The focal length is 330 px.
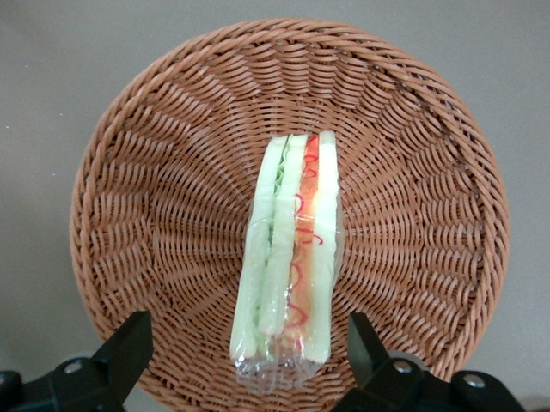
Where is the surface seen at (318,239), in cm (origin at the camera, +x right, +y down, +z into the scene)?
(2.1, 1.5, 17.3)

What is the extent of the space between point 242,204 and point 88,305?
0.437 feet

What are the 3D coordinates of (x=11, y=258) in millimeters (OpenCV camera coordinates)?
(-233, 42, 291)

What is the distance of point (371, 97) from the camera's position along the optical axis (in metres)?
0.23

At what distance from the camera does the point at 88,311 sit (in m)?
0.24

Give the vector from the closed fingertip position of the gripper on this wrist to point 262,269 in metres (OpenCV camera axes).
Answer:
(0.005, -0.023, 0.003)

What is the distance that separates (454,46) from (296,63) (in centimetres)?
12.7

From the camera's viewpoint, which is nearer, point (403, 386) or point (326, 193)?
point (403, 386)

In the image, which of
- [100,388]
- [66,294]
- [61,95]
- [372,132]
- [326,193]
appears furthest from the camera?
[66,294]

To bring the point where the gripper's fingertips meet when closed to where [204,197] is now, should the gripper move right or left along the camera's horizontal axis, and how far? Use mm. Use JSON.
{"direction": "left", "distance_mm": 46}

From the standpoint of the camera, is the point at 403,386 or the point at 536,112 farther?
the point at 536,112

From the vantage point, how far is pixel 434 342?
9.22 inches

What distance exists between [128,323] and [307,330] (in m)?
0.08

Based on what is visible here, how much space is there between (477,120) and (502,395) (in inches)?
8.90

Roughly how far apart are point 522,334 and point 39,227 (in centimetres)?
42.2

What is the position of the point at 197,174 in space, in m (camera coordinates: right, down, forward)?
(-0.063, -0.028, 0.263)

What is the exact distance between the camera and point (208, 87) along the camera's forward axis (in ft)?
0.76

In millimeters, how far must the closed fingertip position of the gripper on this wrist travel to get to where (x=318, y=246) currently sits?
48

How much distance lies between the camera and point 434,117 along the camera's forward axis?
210 millimetres

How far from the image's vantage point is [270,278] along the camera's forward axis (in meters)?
0.16

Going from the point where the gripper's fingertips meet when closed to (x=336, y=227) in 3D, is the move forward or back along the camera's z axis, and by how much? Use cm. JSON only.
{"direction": "forward", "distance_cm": 2.1}

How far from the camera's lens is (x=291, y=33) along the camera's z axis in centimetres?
20.2

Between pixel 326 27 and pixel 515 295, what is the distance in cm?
25.7

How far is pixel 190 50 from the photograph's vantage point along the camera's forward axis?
0.681ft

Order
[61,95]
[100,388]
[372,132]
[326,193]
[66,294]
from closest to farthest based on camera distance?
1. [100,388]
2. [326,193]
3. [372,132]
4. [61,95]
5. [66,294]

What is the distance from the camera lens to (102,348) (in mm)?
117

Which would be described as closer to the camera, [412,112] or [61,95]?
[412,112]
